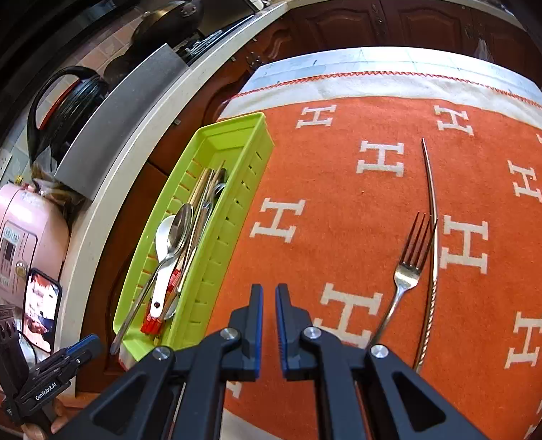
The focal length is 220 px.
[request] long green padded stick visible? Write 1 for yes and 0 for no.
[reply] 0
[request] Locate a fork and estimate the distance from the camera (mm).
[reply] (408, 269), 137 millimeters
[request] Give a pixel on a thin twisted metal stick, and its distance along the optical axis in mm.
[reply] (434, 218), 142 millimeters
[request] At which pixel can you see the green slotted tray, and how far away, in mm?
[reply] (231, 201), 205 millimeters
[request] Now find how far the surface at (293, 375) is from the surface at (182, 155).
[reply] 284 millimeters
